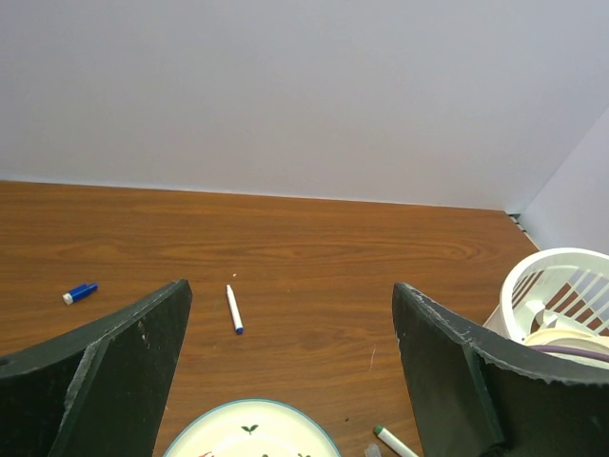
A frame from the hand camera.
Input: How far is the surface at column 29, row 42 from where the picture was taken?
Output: Approximately 0.50 m.
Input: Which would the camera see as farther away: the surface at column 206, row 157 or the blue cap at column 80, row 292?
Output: The surface at column 206, row 157 sits farther back.
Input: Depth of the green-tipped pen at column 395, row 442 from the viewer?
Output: It's 0.45 m away.
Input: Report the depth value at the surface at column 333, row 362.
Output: 0.52 m, roughly.
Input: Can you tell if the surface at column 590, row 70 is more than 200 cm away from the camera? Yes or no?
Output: No
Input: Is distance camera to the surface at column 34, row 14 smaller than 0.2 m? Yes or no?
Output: No
